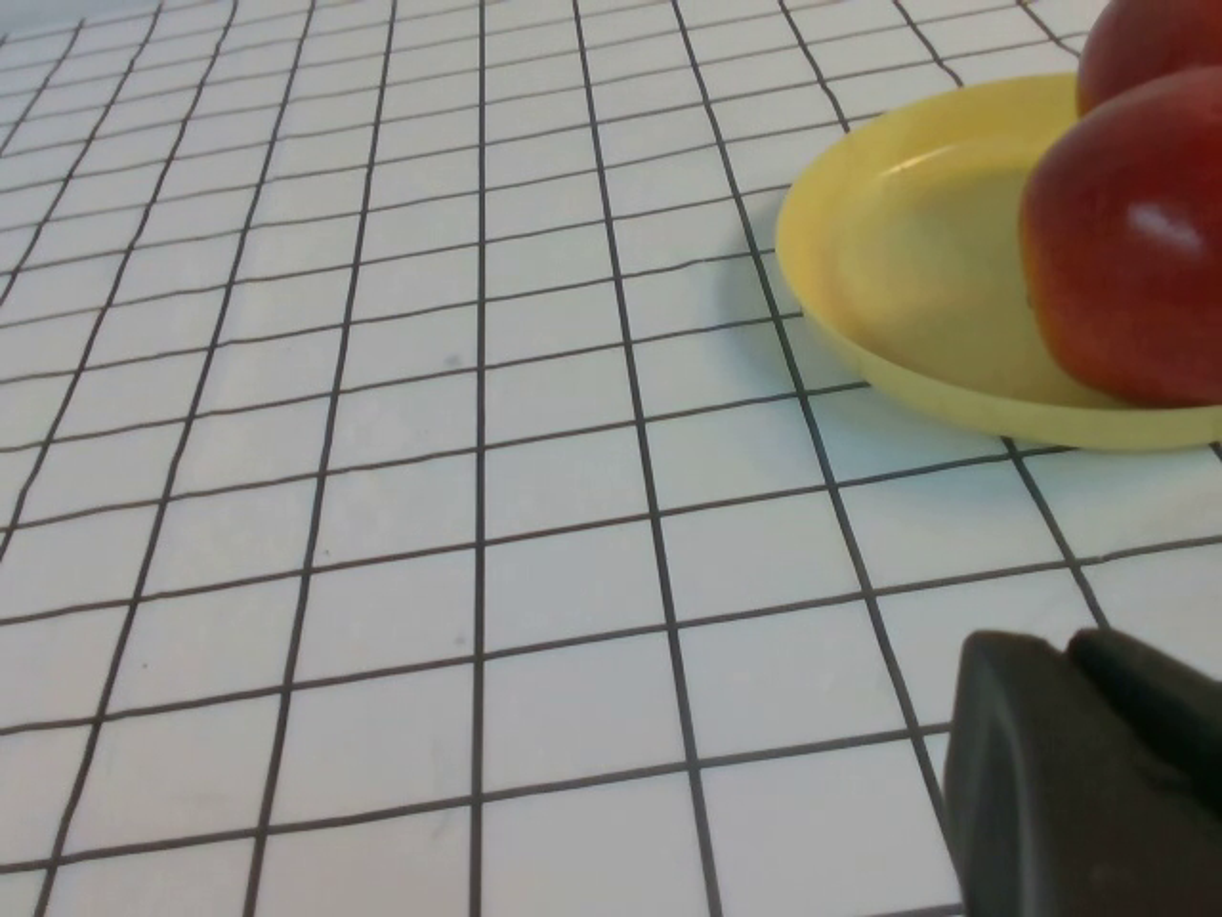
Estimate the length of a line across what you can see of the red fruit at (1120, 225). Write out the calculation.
Actual size ≈ 7.3 cm
Edges: (1120, 98), (1120, 396)
Size in pixels = 396 - 98 = 298 px
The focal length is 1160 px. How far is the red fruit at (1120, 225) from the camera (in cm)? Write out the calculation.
Depth = focal length · actual size / size in pixels = 1160 · 7.3 / 298 = 28.4 cm
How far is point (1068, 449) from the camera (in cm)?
30.9
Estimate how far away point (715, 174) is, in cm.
44.5
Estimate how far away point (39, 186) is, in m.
0.532
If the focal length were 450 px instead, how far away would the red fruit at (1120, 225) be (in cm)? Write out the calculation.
Depth = focal length · actual size / size in pixels = 450 · 7.3 / 298 = 11.0 cm
